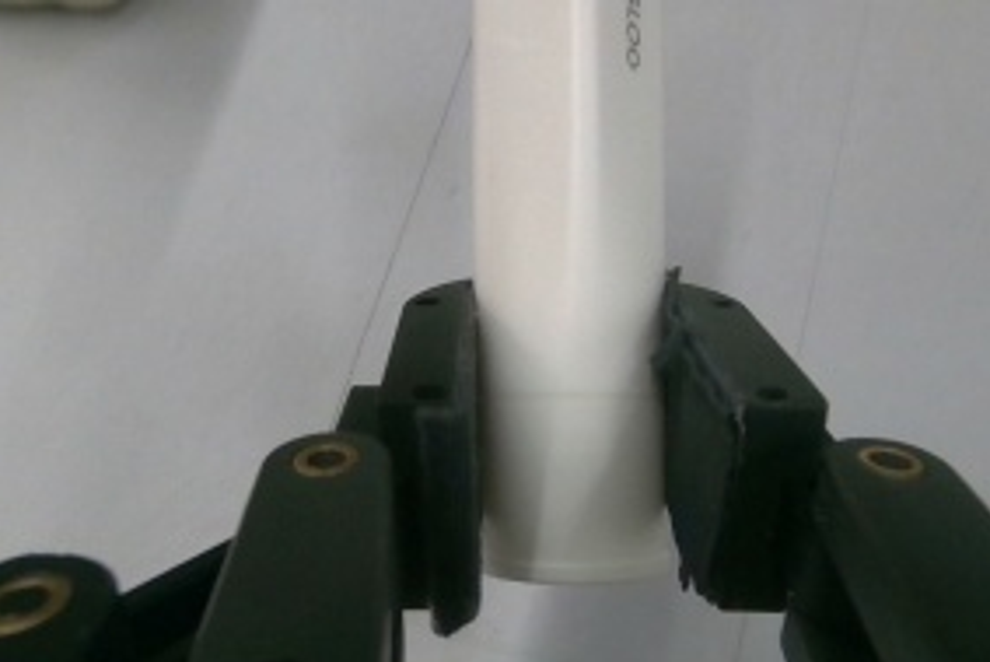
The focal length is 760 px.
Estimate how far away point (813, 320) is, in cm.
16.3
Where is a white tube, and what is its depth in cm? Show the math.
Location: (568, 85)
Edges: (481, 291), (659, 288)
Span in pixels = √((659 - 481)² + (291 - 288)²) = 178 px
Physical span ≈ 2.3 cm
Depth = focal length × physical span / span in pixels = 760 × 2.3 / 178 = 9.8 cm
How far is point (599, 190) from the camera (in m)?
0.092
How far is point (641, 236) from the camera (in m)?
0.095
